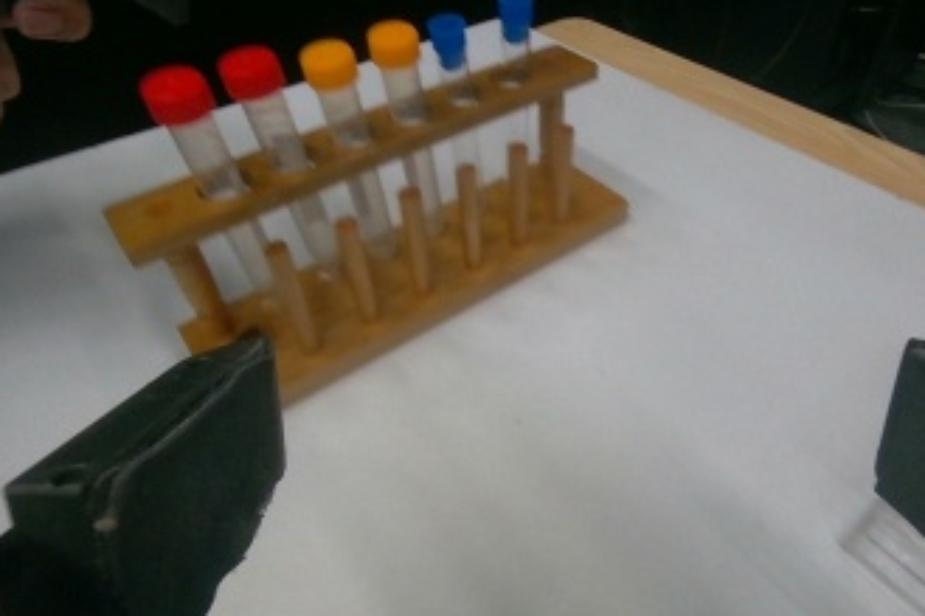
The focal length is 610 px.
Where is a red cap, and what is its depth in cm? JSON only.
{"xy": [175, 91], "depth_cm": 20.6}
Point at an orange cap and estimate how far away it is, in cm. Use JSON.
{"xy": [330, 54], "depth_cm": 23.7}
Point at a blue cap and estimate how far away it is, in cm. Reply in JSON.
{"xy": [515, 32], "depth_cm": 29.4}
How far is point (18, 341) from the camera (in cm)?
30.9
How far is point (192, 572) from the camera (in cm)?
6.6
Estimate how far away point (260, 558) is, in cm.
22.7
